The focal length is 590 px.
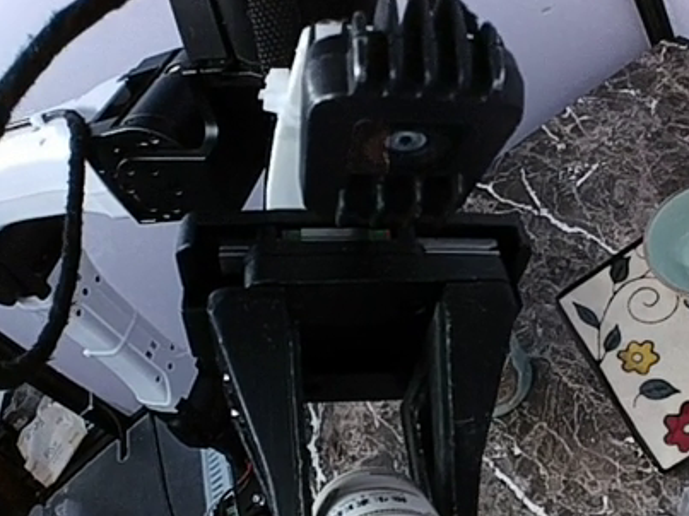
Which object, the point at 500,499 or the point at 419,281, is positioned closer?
the point at 419,281

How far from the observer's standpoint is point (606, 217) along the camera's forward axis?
0.566 m

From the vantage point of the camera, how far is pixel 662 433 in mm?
381

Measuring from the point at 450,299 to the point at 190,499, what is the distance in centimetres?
63.1

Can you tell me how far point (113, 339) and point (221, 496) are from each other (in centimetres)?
26.0

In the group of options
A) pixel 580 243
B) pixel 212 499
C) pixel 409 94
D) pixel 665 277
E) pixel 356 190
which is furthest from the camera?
pixel 212 499

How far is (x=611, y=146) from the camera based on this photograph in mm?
628

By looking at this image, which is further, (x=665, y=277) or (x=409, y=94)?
(x=665, y=277)

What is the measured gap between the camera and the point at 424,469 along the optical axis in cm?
15.7

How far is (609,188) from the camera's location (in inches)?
23.20

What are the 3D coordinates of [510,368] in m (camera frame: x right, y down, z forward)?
(0.137, 0.090, 0.465)

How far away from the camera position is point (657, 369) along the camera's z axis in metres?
0.421

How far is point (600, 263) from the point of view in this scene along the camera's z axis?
53.5 centimetres

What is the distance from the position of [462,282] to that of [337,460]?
474 mm

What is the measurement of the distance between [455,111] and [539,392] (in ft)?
1.481

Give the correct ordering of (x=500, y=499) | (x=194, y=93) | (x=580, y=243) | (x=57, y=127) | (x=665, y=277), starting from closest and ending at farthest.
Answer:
(x=194, y=93)
(x=57, y=127)
(x=665, y=277)
(x=500, y=499)
(x=580, y=243)

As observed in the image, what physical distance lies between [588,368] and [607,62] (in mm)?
503

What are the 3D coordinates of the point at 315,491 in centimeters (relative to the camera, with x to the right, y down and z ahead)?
(-3.3, 23.7, 56.5)

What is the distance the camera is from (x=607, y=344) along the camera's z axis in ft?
1.511

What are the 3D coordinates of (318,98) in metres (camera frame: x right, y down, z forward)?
(-0.004, -0.024, 0.086)

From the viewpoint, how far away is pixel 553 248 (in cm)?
58.5

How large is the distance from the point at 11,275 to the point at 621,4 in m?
0.804

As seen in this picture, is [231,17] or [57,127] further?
[57,127]
